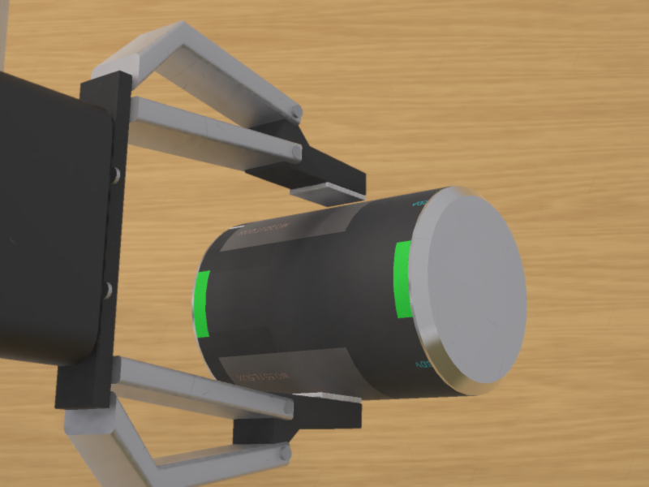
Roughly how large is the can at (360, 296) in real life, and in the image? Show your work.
True span ≈ 12.6 cm
Edges: (192, 306), (526, 287)
Apparent span = √((526 - 192)² + (306 - 287)²) = 335 px
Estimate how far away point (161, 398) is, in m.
0.34
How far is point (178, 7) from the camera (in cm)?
164.0
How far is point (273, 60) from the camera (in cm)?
160.9
